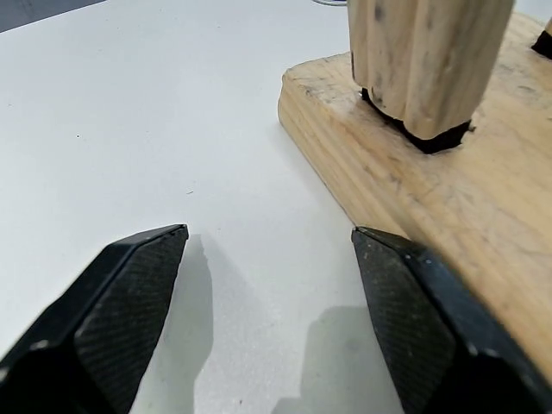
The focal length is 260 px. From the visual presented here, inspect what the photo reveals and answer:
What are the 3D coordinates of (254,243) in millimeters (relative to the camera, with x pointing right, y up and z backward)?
(-8, -9, -100)

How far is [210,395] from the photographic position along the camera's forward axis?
73 millimetres

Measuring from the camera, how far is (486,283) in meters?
0.063

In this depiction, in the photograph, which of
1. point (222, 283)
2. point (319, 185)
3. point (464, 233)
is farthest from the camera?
point (319, 185)

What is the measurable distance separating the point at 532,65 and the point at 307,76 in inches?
3.95

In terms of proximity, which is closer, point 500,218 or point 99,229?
point 500,218

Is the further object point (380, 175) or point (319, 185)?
point (319, 185)

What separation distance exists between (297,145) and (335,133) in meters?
0.035

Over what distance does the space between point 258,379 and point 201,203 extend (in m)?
0.069

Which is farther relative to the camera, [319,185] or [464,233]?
[319,185]

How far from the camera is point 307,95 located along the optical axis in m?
0.110

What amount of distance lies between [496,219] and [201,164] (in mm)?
112

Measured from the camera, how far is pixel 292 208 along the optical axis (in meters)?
0.111

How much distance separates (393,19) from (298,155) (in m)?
0.069

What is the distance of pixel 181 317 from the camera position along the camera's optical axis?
3.35 inches

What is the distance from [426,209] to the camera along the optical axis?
75mm

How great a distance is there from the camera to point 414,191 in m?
0.079

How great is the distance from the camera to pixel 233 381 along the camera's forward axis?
7.4 centimetres

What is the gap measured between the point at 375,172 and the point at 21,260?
13.0 cm

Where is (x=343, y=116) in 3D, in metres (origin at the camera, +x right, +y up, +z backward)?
(0.025, 0.038, -0.097)

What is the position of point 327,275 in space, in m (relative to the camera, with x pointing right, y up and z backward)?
(0.019, -0.020, -0.095)

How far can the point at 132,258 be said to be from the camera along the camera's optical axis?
0.065 metres

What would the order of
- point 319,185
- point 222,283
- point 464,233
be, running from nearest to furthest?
point 464,233 < point 222,283 < point 319,185
